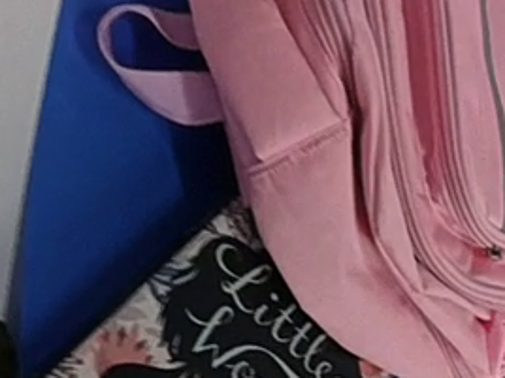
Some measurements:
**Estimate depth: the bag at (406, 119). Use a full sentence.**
Relative to the camera, the bag at (406, 119) sits at a depth of 11.4 inches.

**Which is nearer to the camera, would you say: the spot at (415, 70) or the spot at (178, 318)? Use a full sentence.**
Measured from the camera, the closer of the spot at (415, 70) and the spot at (178, 318) is the spot at (178, 318).

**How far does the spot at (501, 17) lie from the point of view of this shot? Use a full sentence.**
In this image, the depth of the spot at (501, 17) is roughly 14.9 inches.

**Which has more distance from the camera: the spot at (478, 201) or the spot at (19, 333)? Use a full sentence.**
Of the spot at (19, 333) and the spot at (478, 201), the more distant from the viewpoint is the spot at (478, 201).

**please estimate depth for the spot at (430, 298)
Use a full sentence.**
The distance between the lens and the spot at (430, 298) is 11.9 inches.

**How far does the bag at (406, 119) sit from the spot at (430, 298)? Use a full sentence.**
The vector from the spot at (430, 298) to the bag at (406, 119) has a length of 3.5 inches.

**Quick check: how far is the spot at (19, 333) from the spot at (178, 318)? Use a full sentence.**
distance from the spot at (19, 333) to the spot at (178, 318) is roughly 2.5 inches

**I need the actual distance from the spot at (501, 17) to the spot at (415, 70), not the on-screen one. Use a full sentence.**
The real-world distance between the spot at (501, 17) and the spot at (415, 70) is approximately 4.7 inches.

